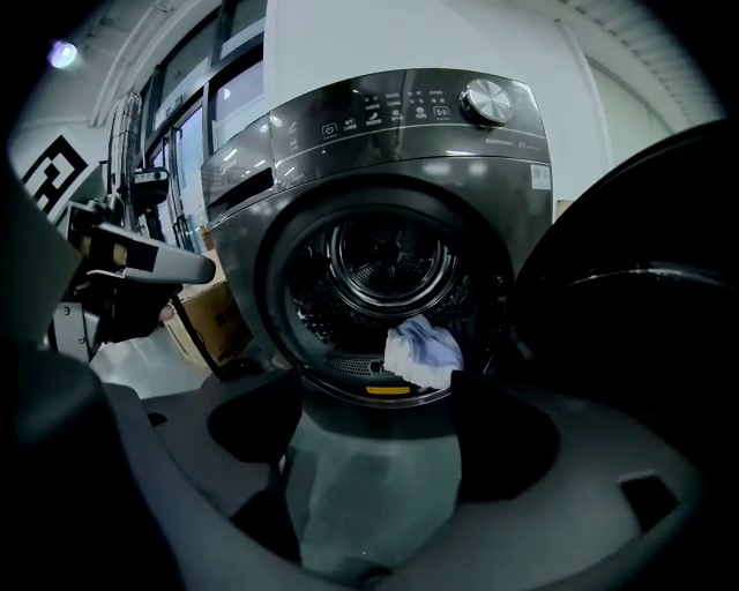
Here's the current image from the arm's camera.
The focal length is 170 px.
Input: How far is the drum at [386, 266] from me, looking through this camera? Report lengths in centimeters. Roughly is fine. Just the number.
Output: 74
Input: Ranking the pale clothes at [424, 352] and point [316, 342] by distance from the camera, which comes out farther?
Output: point [316, 342]
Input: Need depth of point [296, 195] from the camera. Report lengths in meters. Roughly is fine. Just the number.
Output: 0.20
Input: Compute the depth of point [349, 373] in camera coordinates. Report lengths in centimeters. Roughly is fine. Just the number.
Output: 39
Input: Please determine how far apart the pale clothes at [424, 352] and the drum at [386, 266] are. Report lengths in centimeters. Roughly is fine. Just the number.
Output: 47
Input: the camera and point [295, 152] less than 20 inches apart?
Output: yes
